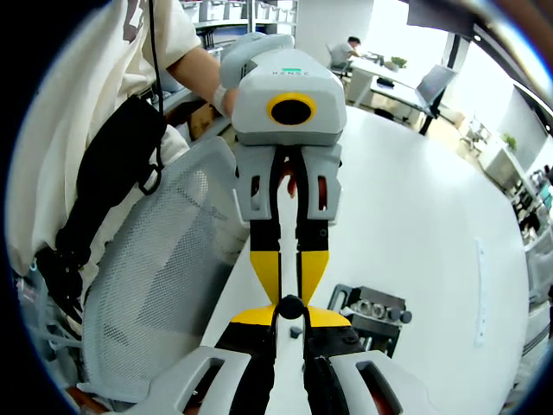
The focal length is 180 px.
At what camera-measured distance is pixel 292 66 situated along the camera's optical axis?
0.249ft

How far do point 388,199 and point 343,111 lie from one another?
1.095 feet

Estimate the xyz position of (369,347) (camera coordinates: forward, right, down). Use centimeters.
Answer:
(18.9, 11.5, 17.8)

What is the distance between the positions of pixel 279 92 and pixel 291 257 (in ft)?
0.83

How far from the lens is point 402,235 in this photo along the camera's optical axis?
1.049 feet

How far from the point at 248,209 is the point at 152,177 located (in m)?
0.15

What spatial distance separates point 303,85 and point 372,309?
0.838ft

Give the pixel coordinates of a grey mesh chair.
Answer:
(148, 286)

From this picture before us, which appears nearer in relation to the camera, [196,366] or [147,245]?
[196,366]

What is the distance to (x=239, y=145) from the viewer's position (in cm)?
13.3

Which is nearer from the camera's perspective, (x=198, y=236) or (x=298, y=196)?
(x=298, y=196)

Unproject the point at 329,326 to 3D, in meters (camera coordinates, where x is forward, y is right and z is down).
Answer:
(0.078, 0.022, 0.053)

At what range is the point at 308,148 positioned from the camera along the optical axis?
13.6cm

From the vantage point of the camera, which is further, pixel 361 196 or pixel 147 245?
pixel 361 196

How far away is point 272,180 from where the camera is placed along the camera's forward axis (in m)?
0.14

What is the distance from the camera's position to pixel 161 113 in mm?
176

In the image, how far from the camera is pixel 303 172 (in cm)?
13.7

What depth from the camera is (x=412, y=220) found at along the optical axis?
13.33 inches
